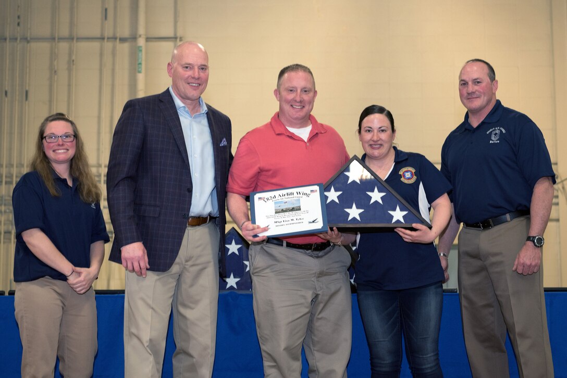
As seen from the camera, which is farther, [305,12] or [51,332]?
[305,12]

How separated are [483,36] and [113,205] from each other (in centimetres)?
592

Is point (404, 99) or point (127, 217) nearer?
point (127, 217)

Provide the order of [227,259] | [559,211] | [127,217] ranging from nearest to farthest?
1. [127,217]
2. [227,259]
3. [559,211]

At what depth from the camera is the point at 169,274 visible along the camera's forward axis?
2424 millimetres

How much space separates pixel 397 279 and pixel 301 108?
95cm

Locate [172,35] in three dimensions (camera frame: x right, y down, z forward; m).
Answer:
(-1.47, -2.03, 6.86)

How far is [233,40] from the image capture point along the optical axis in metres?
6.87

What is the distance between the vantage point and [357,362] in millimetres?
2928

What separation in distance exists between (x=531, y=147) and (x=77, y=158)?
234 cm

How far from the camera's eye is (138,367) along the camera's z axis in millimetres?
2338

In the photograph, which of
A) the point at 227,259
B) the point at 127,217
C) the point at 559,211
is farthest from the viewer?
the point at 559,211

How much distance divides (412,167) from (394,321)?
74 cm

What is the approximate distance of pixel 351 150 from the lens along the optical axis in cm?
679

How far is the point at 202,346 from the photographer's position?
96.3 inches

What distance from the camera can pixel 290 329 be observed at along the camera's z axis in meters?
2.42

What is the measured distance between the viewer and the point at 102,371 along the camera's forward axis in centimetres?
293

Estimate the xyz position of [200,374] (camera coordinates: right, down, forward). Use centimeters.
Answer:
(-39, 87, 244)

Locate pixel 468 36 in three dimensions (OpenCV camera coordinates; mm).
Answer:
(2409, -1988, 6750)

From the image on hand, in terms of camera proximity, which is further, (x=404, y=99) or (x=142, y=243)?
(x=404, y=99)

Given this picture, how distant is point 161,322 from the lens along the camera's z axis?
239cm

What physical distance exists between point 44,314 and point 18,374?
2.54 feet

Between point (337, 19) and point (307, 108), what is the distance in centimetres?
460
